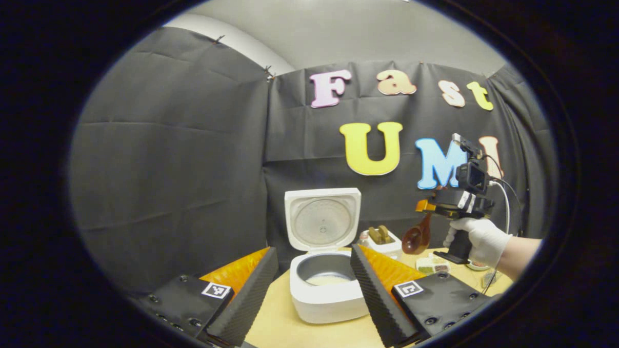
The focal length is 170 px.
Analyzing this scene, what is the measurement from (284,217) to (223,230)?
1.370 ft

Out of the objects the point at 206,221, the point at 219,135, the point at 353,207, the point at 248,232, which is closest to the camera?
the point at 353,207

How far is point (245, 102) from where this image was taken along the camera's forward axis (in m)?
0.94

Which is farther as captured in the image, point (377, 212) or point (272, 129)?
point (272, 129)

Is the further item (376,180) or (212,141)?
(376,180)

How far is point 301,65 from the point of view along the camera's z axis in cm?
235.3

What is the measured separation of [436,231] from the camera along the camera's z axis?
0.69 metres

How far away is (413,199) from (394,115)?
562 mm

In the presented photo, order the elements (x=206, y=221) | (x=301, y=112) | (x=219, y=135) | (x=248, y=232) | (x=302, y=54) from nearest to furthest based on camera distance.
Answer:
1. (x=206, y=221)
2. (x=219, y=135)
3. (x=248, y=232)
4. (x=301, y=112)
5. (x=302, y=54)

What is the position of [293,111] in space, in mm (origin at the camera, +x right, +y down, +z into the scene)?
(-116, -493, 1066)

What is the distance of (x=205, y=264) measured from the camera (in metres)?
0.58

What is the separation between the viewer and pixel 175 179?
1.741ft

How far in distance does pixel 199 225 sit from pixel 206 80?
866 millimetres

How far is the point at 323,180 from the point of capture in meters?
0.97

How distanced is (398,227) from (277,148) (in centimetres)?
95.5

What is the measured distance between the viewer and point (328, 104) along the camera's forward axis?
988 mm

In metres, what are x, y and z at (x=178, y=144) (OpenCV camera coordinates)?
(-0.581, -0.154, 0.544)

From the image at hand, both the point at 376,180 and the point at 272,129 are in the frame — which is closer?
the point at 376,180

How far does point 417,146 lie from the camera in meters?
0.76

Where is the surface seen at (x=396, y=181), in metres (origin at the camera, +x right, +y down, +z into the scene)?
(0.484, 0.043, 0.817)

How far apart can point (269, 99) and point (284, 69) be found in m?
1.70

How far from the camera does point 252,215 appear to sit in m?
0.95

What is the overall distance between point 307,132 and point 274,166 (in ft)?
1.10
